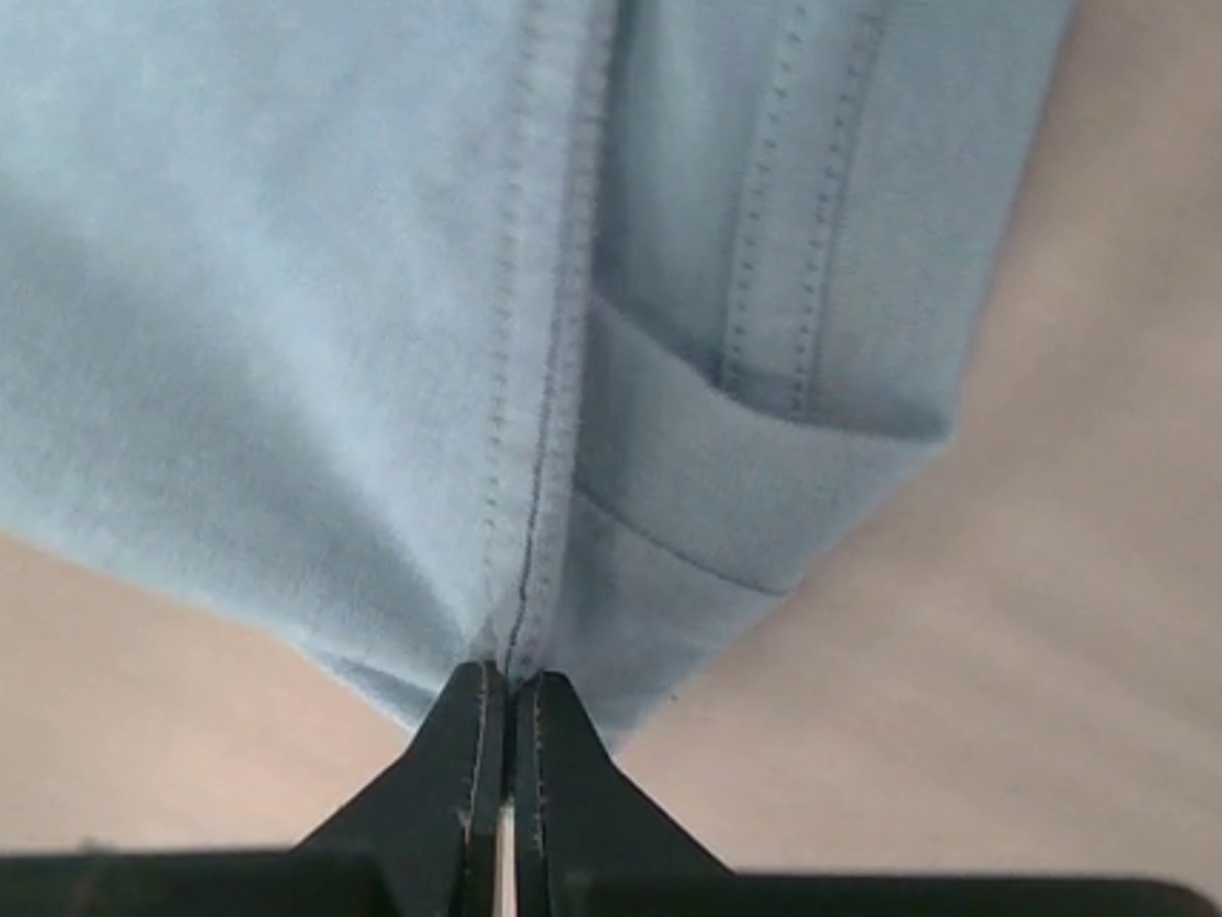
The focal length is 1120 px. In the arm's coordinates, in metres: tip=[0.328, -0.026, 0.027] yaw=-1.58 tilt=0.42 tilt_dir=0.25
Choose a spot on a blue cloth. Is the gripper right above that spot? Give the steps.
Blue cloth: at (412, 269)
Going straight down, the gripper lands at: (529, 629)
Gap right in the picture ≈ -0.014 m
Gap up in the picture ≈ 0.052 m
Picture right, in the arm's axes = (cos(yaw), sin(yaw)) = (cos(-1.58), sin(-1.58)) = (-0.009, -1.000)
Picture up, in the arm's axes = (-sin(yaw), cos(yaw)) = (1.000, -0.009)
Move = gap right × picture right + gap up × picture up = -0.014 × (-0.009, -1.000) + 0.052 × (1.000, -0.009) = (0.052, 0.014) m
New position = tip + move = (0.328, -0.026) + (0.052, 0.014) = (0.380, -0.012) m
Length of the move = √(0.052² + 0.014²) = 0.054 m
Lined up (within 0.02 m)? 0.054 ≥ 0.02, so no
